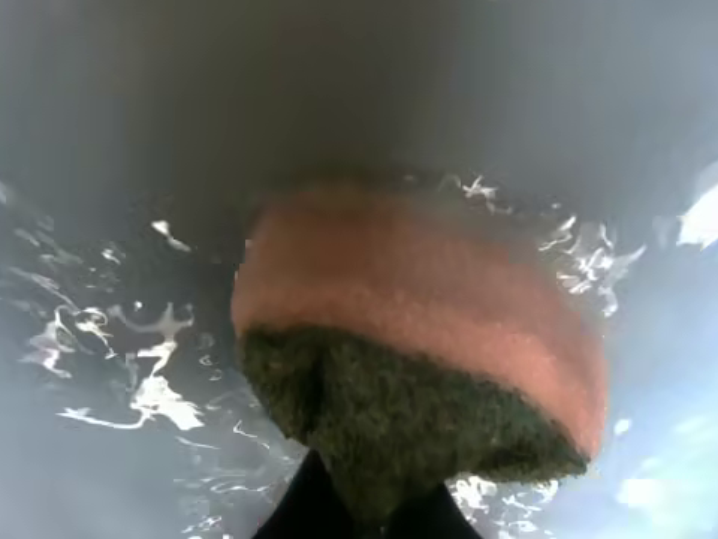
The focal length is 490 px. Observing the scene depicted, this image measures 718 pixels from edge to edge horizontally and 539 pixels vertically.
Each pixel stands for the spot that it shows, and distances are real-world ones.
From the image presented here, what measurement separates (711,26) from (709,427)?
70 millimetres

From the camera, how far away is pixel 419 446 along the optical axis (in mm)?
72

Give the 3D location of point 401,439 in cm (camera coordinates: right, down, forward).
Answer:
(0.6, 2.5, 7.1)

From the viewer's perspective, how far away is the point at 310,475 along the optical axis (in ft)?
0.226

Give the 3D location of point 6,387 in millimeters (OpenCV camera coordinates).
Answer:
(-67, 22, 92)

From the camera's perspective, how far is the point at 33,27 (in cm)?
6.1

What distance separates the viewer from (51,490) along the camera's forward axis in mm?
107

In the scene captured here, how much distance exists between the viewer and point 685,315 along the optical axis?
79mm

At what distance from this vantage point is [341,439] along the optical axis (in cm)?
7.1

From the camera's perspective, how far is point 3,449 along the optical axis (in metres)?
0.101

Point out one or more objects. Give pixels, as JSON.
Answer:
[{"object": "pink-and-green sponge", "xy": [419, 345]}]

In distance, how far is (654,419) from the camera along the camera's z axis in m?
0.090
